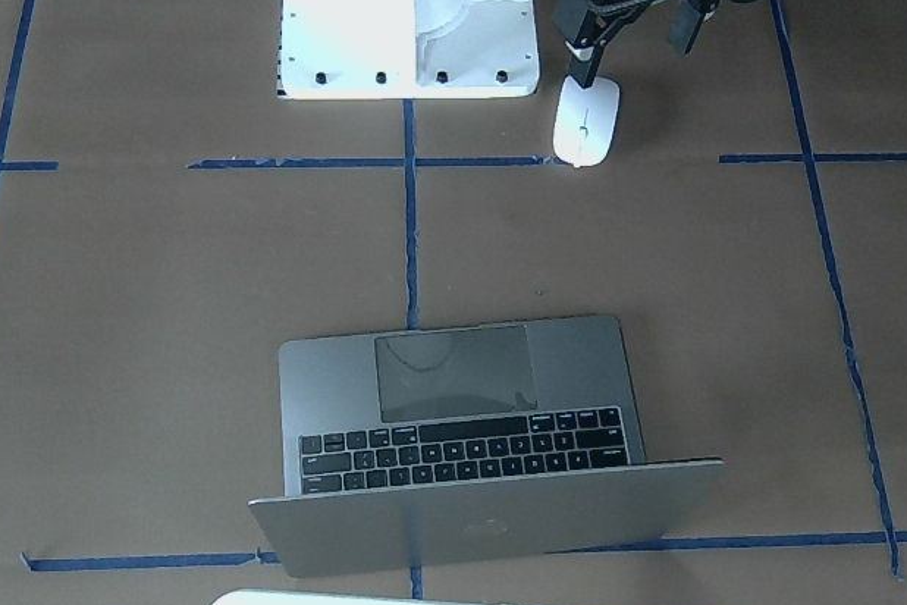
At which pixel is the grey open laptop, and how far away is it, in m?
(364, 467), 0.852 m
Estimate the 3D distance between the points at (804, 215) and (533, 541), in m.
0.437
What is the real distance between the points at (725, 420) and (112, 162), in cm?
63.1
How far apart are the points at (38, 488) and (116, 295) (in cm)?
19.1
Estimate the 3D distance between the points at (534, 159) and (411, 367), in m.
0.268
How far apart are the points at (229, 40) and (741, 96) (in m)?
0.538
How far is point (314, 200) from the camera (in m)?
0.975
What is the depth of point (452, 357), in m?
0.901
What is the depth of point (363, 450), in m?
0.859
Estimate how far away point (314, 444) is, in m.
0.858
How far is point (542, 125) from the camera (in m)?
1.016
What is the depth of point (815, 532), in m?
0.855
